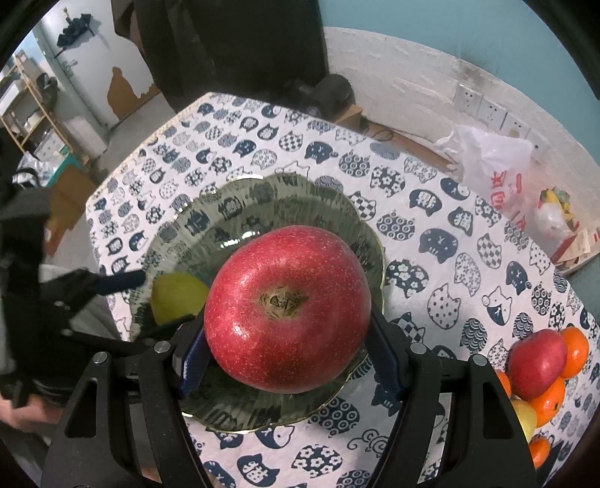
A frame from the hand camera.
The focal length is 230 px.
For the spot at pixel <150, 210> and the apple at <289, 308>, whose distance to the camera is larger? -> The spot at pixel <150, 210>
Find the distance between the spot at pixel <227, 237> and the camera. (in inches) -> 10.8 inches
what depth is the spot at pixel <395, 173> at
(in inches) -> 9.7 inches
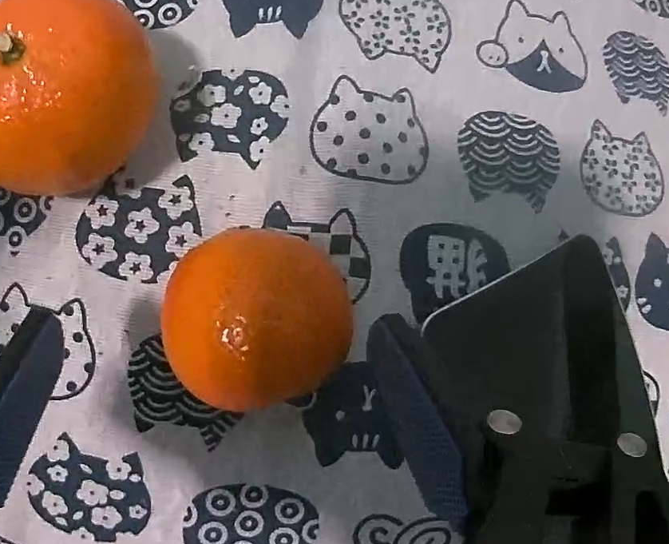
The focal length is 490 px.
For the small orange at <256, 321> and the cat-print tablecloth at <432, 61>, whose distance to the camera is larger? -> The cat-print tablecloth
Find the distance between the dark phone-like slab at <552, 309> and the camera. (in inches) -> 6.0 inches
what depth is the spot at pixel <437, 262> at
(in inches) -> 6.2 inches
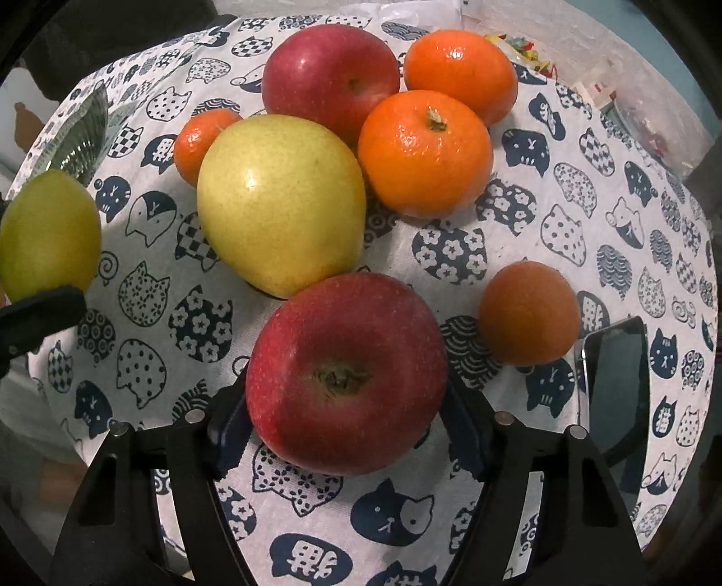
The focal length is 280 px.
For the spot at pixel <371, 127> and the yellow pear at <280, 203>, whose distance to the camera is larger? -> The spot at pixel <371, 127>
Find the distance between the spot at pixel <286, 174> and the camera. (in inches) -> 3.2 inches
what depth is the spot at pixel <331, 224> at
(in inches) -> 3.6 inches
